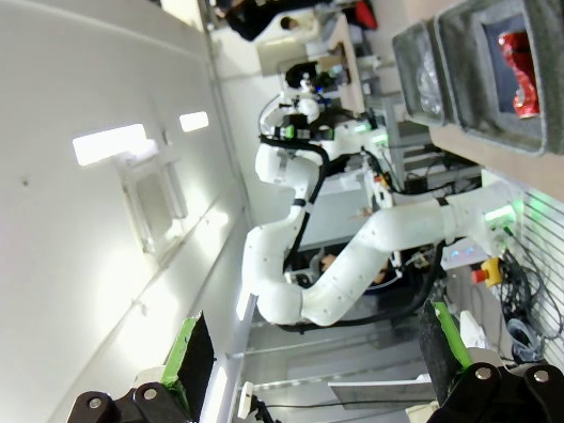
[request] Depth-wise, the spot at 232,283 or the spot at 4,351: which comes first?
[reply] spot at 4,351
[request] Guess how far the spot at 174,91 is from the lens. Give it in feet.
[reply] 14.8
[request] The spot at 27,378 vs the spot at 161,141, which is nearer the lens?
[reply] spot at 27,378
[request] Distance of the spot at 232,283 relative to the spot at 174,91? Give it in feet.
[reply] 8.2
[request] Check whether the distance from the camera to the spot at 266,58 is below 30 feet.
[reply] yes
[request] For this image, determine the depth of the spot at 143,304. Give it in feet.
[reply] 9.1
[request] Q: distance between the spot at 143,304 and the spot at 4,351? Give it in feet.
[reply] 4.6
